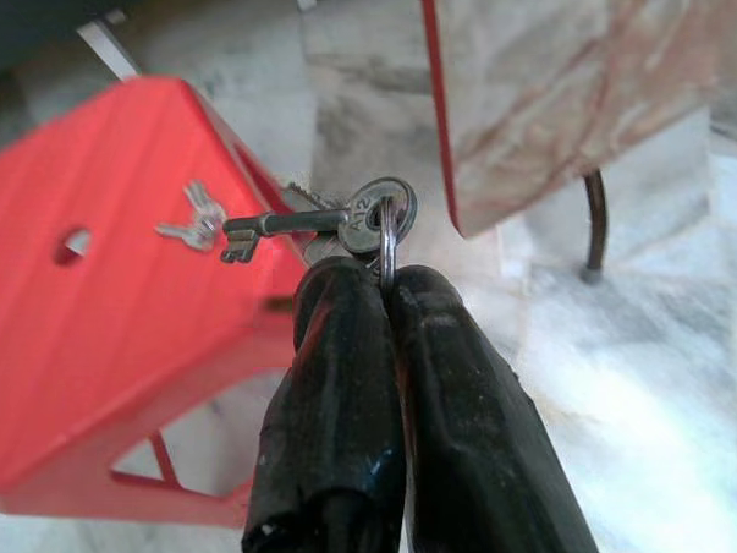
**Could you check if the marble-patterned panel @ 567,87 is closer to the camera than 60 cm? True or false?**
true

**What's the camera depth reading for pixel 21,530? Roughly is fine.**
around 78 cm

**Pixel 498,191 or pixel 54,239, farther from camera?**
pixel 498,191

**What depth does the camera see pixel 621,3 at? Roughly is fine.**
around 34 cm

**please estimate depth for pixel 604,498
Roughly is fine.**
around 64 cm

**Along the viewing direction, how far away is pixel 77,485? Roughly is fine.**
around 36 cm

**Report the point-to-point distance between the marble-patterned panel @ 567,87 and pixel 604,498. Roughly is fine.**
around 53 cm

